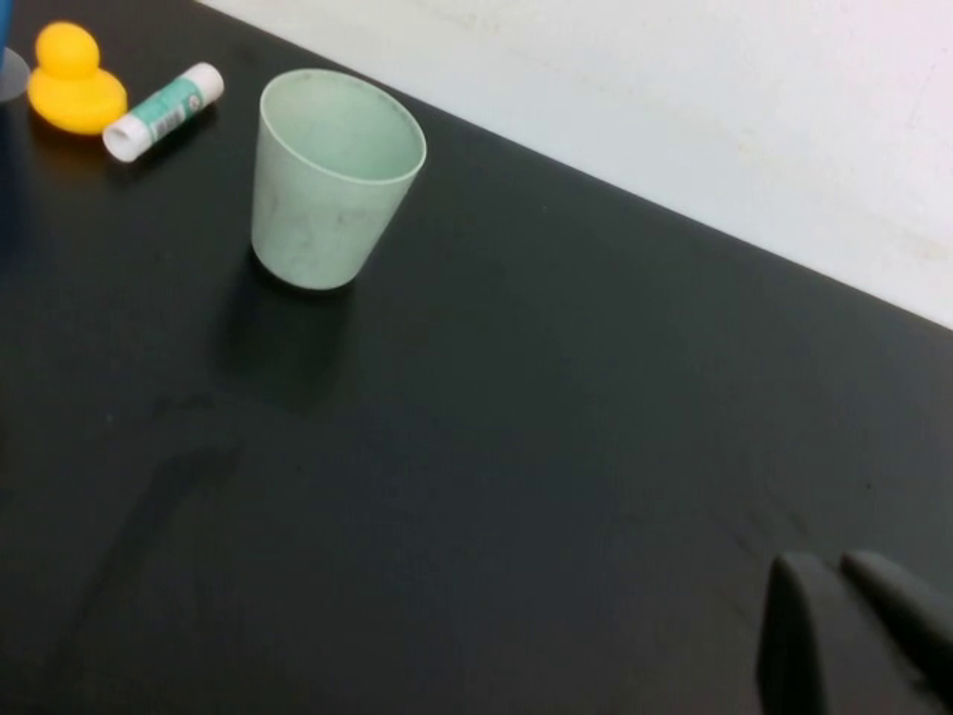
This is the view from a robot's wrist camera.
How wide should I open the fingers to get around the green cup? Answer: Around 7.2 centimeters.
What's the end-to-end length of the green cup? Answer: Around 10.5 centimeters.
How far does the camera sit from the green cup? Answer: Around 46.1 centimeters.
